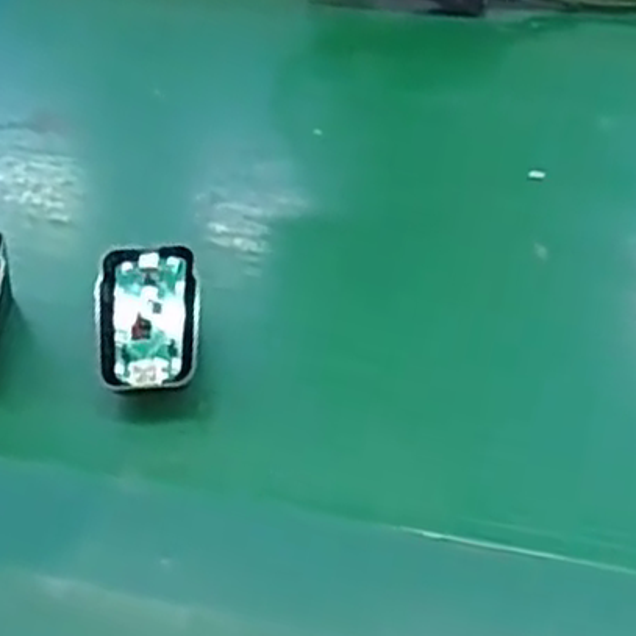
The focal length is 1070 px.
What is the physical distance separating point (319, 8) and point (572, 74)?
179 millimetres

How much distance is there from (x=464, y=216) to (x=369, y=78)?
0.375ft

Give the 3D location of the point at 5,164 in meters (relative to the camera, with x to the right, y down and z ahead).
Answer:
(-0.175, -0.086, 0.606)

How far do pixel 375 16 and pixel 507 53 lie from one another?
0.307 feet

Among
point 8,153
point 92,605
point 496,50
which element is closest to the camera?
point 92,605

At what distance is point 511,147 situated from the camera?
28.81 inches

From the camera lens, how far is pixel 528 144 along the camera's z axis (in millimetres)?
731

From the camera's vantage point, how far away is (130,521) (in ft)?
1.45

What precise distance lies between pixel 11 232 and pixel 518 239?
1.151 ft

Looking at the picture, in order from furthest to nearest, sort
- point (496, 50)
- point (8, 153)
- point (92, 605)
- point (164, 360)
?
1. point (496, 50)
2. point (8, 153)
3. point (164, 360)
4. point (92, 605)

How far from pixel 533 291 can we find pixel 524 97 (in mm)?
134

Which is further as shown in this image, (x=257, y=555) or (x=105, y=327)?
(x=105, y=327)

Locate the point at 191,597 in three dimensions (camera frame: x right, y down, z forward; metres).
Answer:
(-0.049, 0.108, 0.413)

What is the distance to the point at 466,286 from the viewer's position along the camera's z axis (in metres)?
0.75

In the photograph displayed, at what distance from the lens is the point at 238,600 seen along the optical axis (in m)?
0.41

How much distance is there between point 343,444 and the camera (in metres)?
0.77

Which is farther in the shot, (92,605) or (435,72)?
(435,72)

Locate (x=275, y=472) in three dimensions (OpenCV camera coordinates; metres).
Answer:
(-0.030, 0.110, 0.761)

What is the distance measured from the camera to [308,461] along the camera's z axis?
76.2 cm

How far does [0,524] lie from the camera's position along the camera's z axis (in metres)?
0.44

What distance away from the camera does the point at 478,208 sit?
739 mm

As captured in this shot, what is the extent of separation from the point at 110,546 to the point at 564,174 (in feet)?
1.44

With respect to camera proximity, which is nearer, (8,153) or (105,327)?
(105,327)
